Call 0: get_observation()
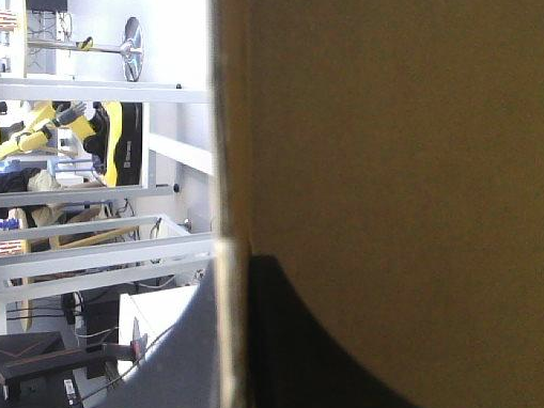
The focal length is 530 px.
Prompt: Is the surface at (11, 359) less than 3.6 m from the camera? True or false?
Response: true

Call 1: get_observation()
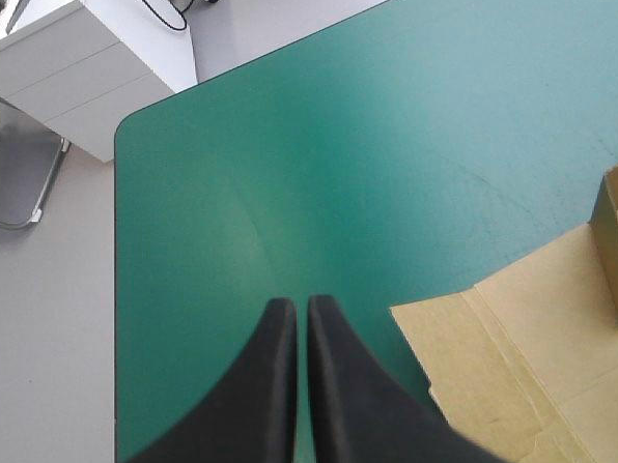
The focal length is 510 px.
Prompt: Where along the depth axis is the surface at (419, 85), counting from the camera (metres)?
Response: It's about 0.52 m away.

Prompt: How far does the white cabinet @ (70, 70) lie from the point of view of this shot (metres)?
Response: About 1.47 m from the camera.

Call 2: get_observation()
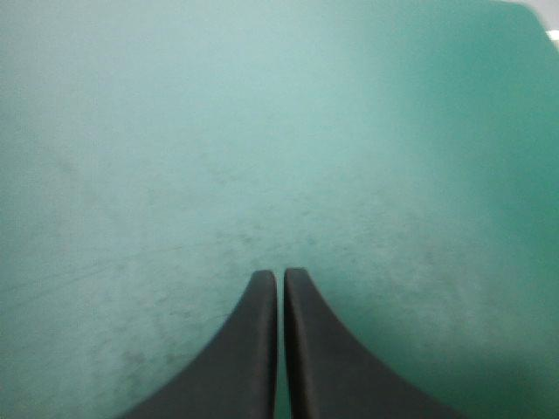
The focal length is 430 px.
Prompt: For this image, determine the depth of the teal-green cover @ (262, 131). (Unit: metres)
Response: Roughly 0.39 m.

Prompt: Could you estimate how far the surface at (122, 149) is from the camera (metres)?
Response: It's roughly 0.33 m from the lens.

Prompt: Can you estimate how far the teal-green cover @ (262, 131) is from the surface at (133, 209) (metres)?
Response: Somewhere around 0.14 m.

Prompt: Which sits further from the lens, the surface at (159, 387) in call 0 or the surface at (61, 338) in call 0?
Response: My answer is the surface at (61, 338) in call 0.

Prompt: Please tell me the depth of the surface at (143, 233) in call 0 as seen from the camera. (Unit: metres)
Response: It's 3.97 m away.

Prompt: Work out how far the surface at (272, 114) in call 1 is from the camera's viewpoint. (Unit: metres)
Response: Its depth is about 0.58 m.

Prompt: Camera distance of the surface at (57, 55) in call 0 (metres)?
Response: It's about 5.05 m away.

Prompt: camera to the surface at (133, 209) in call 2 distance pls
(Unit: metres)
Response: Around 0.31 m.

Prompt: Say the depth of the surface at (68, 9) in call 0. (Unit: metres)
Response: I'd say 5.52 m.

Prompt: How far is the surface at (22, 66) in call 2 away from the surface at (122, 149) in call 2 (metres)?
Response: Estimated: 0.10 m.

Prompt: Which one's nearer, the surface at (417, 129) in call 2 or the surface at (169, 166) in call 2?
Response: The surface at (169, 166) in call 2 is closer to the camera.

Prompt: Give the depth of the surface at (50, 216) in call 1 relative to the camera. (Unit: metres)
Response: Its depth is about 1.96 m.

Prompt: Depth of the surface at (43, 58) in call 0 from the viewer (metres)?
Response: Its depth is about 4.98 m.

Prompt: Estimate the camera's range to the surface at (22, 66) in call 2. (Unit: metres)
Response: 0.33 m or so.

